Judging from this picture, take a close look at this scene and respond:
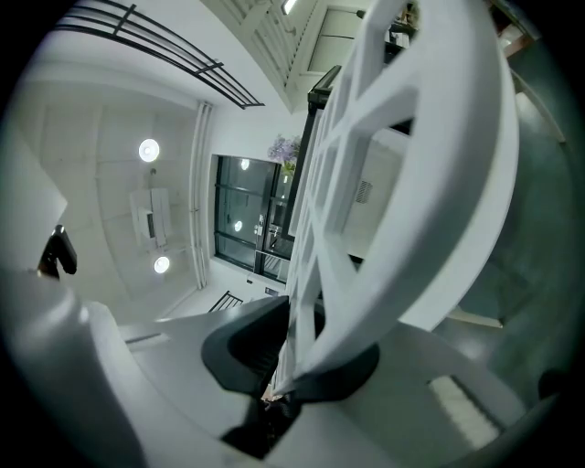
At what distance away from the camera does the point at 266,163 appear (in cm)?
299.0

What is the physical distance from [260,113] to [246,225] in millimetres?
2743

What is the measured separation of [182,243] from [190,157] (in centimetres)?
245.3

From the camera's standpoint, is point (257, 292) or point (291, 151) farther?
point (257, 292)

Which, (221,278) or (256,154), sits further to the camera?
(221,278)

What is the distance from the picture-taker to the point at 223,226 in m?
3.789

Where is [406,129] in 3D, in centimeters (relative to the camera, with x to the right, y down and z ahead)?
(28.5, -25.8, 24.5)

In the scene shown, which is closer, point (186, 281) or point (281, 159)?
point (281, 159)

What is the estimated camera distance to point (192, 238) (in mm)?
3332

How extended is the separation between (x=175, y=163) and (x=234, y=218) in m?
2.118

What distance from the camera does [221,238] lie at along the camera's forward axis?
3917 mm

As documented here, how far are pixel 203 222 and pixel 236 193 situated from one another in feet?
4.320

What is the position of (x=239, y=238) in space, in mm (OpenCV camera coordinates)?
(-1605, 234, 3773)

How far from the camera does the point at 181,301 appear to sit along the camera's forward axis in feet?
10.672

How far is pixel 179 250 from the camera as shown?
327.6cm

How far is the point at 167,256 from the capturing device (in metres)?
2.924

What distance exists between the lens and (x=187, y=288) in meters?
3.695
